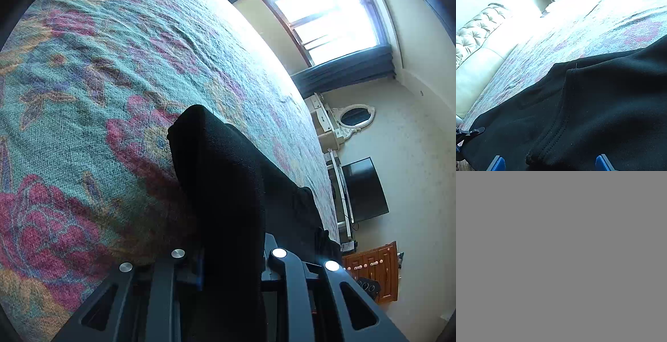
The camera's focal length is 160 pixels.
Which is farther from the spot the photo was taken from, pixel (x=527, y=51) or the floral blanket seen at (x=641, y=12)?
Pixel (x=527, y=51)
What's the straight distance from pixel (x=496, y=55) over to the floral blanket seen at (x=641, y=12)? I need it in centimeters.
122.6 centimetres
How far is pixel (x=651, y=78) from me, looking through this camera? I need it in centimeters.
13.0 centimetres
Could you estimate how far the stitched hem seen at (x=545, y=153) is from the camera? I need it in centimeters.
16.0 centimetres
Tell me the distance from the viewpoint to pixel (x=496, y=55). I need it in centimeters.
128.2 centimetres
